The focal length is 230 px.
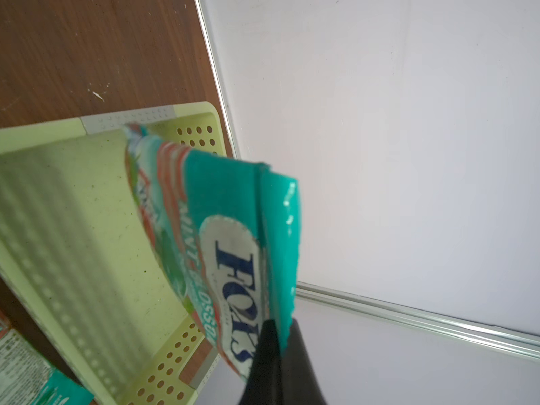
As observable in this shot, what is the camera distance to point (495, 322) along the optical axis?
43.0 centimetres

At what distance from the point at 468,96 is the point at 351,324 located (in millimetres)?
441

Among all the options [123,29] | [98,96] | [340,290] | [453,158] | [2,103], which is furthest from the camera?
[340,290]

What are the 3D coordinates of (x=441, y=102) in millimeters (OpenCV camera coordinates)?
(229, -124, 304)

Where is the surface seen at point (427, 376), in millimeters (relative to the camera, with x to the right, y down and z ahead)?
(282, 292, 404)

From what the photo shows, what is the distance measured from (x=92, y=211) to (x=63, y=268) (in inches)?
2.22

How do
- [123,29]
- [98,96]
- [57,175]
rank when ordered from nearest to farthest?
[57,175], [98,96], [123,29]

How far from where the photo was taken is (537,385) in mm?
369

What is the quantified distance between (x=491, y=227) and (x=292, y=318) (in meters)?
0.44

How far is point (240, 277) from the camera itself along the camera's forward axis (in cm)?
8.3

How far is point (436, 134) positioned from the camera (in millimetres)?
323

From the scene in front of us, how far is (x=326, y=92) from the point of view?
34.8 centimetres

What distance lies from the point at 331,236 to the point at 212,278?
1.331ft

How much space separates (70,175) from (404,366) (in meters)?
0.58

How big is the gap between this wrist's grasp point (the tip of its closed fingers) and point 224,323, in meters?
0.02

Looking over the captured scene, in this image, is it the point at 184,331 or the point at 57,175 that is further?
the point at 184,331

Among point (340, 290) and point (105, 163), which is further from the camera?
point (340, 290)

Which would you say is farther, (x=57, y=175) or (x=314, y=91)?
(x=314, y=91)

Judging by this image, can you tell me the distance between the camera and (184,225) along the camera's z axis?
3.67 inches

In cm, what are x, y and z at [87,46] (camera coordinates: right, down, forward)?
(-19.2, -15.4, 23.9)

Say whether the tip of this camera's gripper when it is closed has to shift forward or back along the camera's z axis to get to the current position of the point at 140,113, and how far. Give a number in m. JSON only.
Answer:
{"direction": "forward", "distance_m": 0.105}

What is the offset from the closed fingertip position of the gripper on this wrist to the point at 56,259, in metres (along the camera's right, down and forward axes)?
(-0.202, -0.001, 0.118)

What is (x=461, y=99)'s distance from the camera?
0.969 ft

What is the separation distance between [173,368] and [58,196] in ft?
0.79

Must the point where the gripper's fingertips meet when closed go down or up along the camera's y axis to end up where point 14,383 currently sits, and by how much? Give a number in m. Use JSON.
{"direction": "down", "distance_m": 0.082}

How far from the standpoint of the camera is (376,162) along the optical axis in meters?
0.37

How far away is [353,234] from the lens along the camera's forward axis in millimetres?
448
